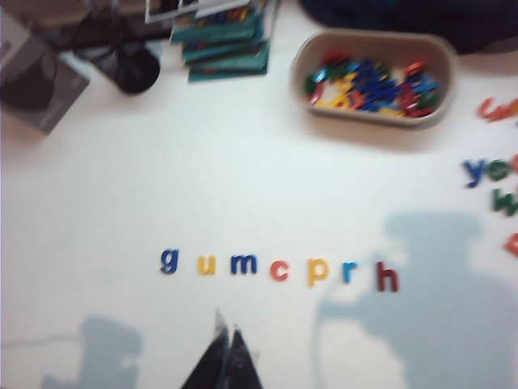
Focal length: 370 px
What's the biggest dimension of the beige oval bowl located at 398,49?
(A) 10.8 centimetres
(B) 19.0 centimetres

(B) 19.0 centimetres

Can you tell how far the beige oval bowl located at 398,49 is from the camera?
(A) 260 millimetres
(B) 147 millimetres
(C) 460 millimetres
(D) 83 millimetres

(C) 460 millimetres

